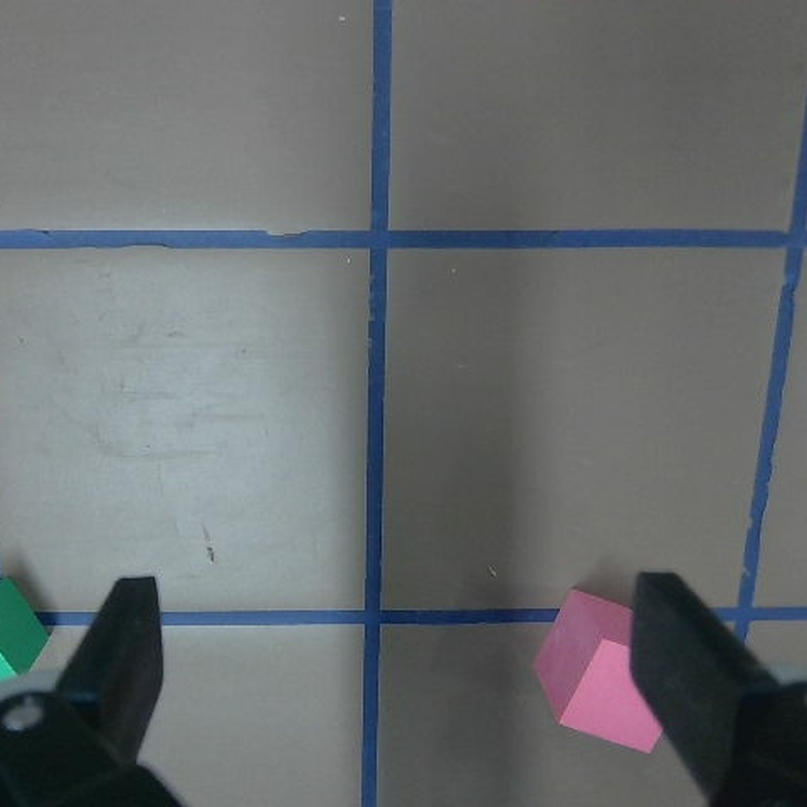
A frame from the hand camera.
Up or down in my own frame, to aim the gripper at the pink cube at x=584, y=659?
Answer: down
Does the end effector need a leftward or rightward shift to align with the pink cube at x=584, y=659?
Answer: right
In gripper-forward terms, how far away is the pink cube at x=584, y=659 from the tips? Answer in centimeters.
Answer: roughly 26.8 cm
